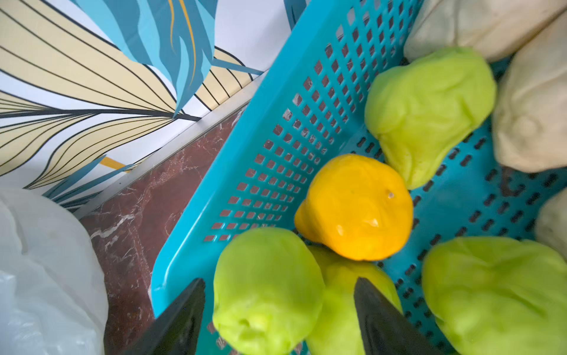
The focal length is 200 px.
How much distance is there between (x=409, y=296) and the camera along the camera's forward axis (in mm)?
164

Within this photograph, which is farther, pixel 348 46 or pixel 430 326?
pixel 430 326

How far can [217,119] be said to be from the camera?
272mm

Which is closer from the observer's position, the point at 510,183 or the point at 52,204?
the point at 510,183

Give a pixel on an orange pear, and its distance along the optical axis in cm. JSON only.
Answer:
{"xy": [355, 209], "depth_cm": 12.4}

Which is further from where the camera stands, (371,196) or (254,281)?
(371,196)

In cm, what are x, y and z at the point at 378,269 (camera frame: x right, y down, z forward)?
(7.2, 6.3, 14.4)

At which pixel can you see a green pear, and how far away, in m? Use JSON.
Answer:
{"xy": [266, 291], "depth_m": 0.099}

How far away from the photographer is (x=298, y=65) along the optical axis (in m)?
0.113

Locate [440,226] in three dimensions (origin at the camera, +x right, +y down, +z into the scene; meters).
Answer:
(0.131, 0.039, 0.162)

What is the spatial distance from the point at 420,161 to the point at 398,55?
0.095m

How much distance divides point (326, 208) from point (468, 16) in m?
0.136

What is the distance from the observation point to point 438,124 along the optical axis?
11.9 cm

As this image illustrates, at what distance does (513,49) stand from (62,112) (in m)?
0.379

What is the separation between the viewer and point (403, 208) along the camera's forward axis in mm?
129

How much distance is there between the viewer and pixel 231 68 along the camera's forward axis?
0.787 ft

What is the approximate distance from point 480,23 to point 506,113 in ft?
0.168

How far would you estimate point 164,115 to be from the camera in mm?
265

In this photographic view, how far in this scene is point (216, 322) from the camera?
10.0cm
